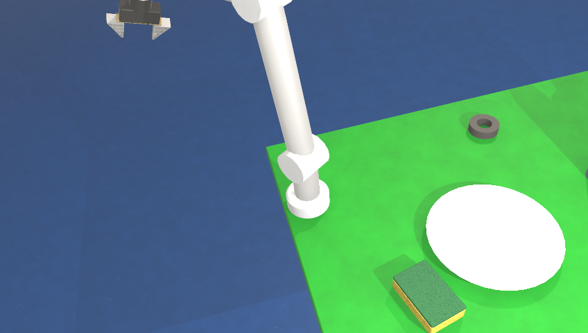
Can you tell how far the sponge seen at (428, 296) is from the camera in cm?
About 79.8 centimetres.

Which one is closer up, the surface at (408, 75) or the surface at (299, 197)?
The surface at (299, 197).

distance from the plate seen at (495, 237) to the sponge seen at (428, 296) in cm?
About 19.5 centimetres.

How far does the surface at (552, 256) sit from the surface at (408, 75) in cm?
About 197.7 centimetres.

